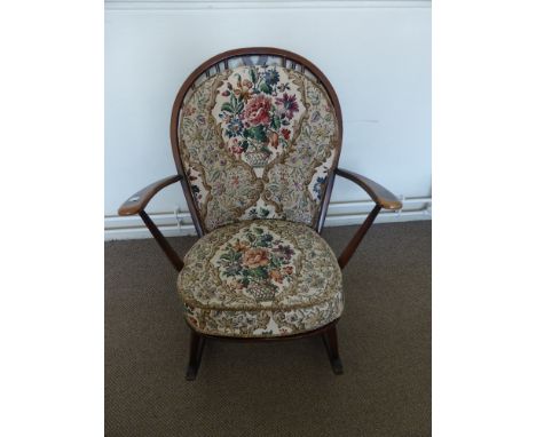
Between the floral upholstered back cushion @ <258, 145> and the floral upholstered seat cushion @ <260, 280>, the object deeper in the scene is the floral upholstered back cushion.
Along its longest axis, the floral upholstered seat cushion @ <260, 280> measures 0.5 metres.
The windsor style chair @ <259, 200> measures 0.9 metres across.
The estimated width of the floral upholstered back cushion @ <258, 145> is 0.5 metres.
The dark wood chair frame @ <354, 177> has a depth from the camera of 1.7 metres.
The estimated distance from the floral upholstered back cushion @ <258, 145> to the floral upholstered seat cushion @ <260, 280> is 0.5 metres.
